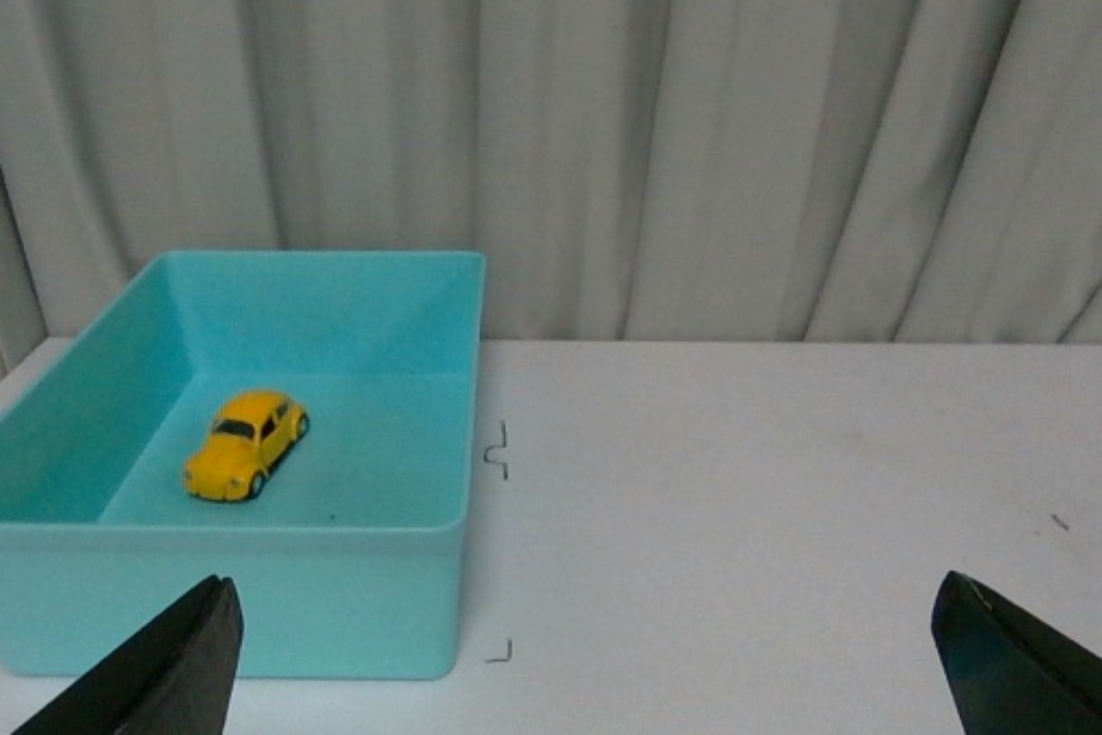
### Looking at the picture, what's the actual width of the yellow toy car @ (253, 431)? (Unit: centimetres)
5 centimetres

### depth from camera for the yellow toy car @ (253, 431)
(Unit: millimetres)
515 millimetres

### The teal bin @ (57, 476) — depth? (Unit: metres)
0.47 metres

